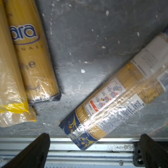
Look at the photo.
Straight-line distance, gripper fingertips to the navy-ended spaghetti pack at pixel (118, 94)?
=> about 3.3 in
